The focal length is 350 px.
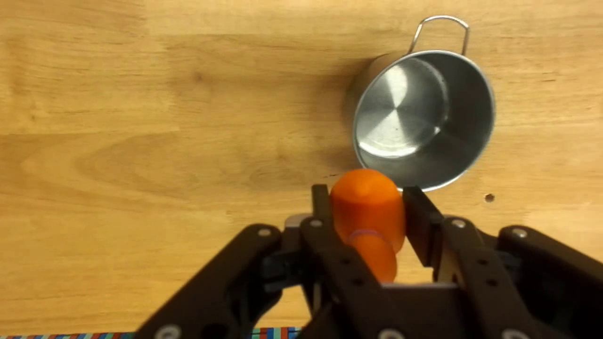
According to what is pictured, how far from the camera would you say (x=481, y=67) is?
10.99 inches

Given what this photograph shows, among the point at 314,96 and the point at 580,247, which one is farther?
the point at 580,247

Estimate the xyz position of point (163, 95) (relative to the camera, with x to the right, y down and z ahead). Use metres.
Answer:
(-0.112, -0.061, 0.279)

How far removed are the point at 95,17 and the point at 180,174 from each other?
0.13 meters

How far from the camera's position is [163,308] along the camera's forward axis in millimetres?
85

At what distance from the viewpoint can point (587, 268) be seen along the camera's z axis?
101 millimetres

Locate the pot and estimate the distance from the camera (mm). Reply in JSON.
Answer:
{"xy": [471, 100], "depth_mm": 249}

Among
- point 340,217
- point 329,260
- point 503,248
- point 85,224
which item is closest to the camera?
point 329,260

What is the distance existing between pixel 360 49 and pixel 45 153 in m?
0.28

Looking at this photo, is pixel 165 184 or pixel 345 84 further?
pixel 165 184

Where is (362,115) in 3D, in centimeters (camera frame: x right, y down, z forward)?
(5.0, -4.6, 28.6)

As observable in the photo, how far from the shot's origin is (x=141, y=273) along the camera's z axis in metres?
0.34

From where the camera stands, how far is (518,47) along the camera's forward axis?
273mm

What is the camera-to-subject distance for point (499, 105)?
290mm

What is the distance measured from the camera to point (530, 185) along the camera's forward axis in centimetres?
31.8

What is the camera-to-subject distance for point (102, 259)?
1.092 feet

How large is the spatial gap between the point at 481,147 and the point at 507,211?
4.66 inches

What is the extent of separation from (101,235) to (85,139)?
9.4 cm
